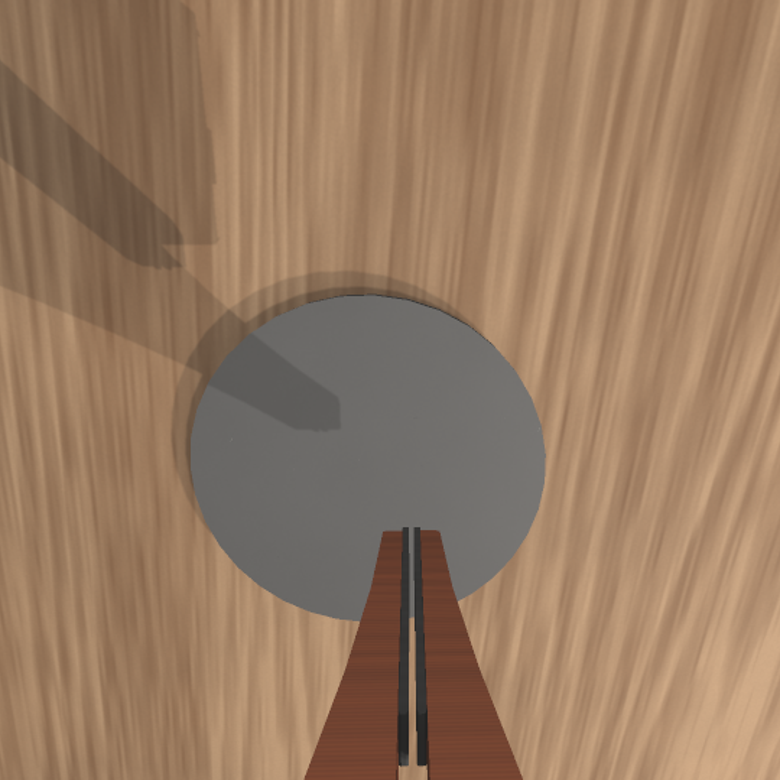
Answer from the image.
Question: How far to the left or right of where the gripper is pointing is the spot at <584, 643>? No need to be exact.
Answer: right by 5 centimetres

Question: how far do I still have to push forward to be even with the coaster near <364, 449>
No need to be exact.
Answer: 4 centimetres

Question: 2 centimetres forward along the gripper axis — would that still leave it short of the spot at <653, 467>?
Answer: yes

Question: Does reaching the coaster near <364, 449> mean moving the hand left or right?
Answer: left

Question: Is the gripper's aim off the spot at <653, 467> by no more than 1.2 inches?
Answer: no

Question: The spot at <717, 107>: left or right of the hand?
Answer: right

